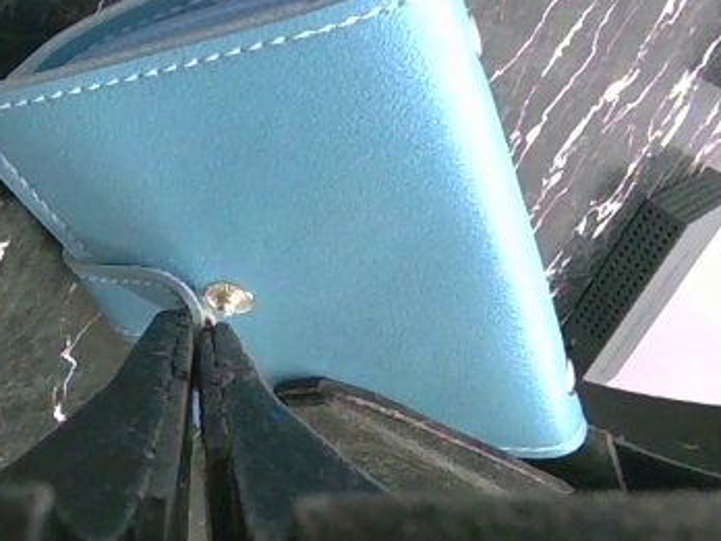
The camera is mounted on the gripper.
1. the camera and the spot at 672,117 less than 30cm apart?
Nope.
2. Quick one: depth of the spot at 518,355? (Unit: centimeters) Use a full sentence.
The estimated depth of the spot at 518,355 from the camera is 15.6cm.
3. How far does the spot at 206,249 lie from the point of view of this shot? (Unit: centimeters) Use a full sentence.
The spot at 206,249 lies at roughly 14.0cm from the camera.
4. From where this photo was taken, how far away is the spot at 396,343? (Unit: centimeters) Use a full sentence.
Seen from the camera, the spot at 396,343 lies at a depth of 15.6cm.
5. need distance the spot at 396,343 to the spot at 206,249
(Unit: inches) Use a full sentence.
Measured point to point, the spot at 396,343 and the spot at 206,249 are 1.5in apart.
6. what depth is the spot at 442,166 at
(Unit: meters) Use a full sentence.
Looking through the camera, the spot at 442,166 is about 0.125m away.
